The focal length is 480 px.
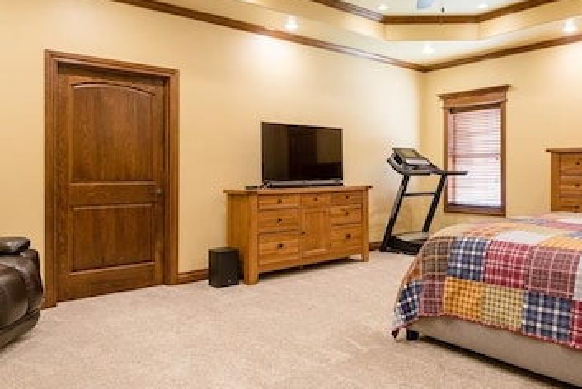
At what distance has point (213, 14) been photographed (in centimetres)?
496

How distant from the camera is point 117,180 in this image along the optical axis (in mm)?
4650

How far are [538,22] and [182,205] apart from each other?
419cm

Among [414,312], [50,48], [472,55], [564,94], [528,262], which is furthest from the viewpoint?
[472,55]

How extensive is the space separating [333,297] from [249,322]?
0.86 meters

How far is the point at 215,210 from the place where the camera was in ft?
16.9

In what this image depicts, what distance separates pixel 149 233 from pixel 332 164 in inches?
84.1

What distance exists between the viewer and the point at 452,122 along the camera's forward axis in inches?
261

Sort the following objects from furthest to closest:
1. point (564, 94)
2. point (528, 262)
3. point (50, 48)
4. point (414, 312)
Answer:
point (564, 94)
point (50, 48)
point (414, 312)
point (528, 262)

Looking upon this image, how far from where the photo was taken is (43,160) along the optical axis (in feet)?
14.1

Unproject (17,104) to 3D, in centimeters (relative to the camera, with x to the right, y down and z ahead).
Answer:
(-211, -72, 417)

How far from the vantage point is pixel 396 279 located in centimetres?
470

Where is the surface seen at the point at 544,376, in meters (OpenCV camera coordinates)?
(1.34, 0.96, 2.38)

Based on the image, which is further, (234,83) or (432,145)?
(432,145)

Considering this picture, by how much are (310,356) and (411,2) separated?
3.89m

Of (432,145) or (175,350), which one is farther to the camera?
(432,145)

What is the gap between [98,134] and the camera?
4536 mm

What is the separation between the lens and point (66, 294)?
14.6 feet

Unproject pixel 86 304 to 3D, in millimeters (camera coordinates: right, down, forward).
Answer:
(-1633, 891, 4317)

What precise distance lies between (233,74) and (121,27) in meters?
1.14

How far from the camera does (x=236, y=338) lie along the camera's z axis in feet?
10.8

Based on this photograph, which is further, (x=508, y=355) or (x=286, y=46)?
(x=286, y=46)

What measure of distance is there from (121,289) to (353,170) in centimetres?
303
